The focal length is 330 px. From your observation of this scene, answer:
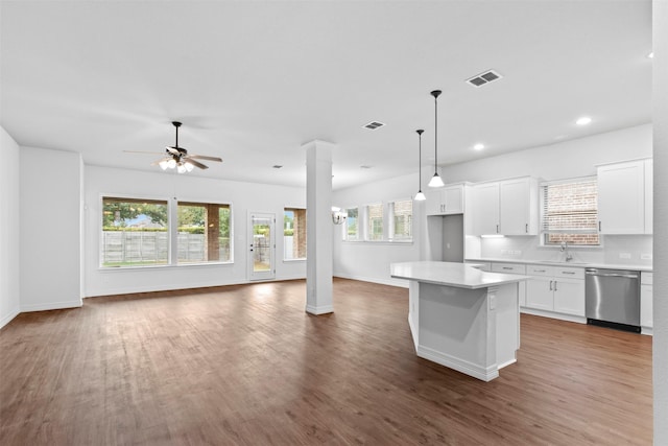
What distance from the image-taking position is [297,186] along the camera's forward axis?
10.7m

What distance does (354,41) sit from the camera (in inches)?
112

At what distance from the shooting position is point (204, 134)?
17.8 feet

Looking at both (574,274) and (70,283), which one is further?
(70,283)

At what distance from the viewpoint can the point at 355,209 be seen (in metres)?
10.7

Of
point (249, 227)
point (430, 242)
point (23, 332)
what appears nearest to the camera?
point (23, 332)

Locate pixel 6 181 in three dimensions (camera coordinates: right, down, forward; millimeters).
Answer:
(-5280, -674, 5309)

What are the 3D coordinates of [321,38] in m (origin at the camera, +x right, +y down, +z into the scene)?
(-0.10, -1.58, 2.81)

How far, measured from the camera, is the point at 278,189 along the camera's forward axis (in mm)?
10406

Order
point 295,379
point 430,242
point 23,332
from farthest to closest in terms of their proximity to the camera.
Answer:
point 430,242
point 23,332
point 295,379

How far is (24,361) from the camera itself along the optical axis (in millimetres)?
3648

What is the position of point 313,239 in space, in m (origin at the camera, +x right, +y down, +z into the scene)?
(-0.36, 0.29, 5.80)

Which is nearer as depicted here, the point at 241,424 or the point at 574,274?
the point at 241,424

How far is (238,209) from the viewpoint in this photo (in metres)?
9.65

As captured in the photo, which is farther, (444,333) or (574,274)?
(574,274)

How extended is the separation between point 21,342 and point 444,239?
25.9ft

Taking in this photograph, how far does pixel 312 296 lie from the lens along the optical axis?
588cm

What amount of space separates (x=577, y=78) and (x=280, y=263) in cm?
851

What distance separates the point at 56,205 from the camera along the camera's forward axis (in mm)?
6254

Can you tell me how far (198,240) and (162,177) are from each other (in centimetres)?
191

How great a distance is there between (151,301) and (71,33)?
570cm

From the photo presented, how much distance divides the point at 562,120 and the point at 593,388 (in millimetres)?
3626

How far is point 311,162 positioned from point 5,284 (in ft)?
17.4
